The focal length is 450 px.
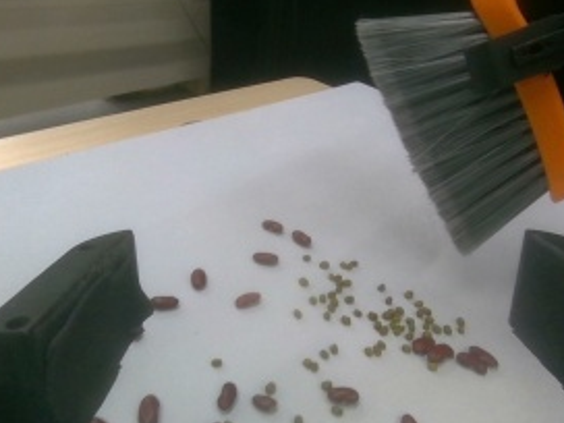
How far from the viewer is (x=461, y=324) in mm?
262

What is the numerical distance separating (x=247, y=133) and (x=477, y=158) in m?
0.259

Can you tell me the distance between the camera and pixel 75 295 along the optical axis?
0.068 m

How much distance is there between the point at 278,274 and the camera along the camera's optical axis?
0.935 ft

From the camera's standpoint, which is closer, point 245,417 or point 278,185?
point 245,417

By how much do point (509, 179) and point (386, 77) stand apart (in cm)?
8.7

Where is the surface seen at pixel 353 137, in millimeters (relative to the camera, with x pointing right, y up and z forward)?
(74, 76, 471)

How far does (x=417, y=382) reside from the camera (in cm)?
22.7

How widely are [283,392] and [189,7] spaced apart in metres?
1.568

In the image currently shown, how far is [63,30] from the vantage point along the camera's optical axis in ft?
4.339

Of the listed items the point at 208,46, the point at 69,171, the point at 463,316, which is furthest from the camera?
the point at 208,46

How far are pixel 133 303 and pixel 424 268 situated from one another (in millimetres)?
252

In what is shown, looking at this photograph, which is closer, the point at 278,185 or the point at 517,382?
the point at 517,382

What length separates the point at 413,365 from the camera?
0.235 m

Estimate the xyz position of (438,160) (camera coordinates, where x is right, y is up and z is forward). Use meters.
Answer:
(0.083, 0.027, 0.241)

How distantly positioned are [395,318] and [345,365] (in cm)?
4.7

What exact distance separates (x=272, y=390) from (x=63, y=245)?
166 mm

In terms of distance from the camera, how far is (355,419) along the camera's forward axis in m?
0.207

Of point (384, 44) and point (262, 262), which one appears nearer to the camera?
point (384, 44)

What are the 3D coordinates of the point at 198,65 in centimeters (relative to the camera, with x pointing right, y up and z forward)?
(-30.8, 53.4, 165.9)

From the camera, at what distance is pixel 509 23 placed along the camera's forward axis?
0.691 ft

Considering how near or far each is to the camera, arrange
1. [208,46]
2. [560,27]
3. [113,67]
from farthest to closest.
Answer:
[208,46] > [113,67] > [560,27]

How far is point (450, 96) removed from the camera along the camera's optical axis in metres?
0.232
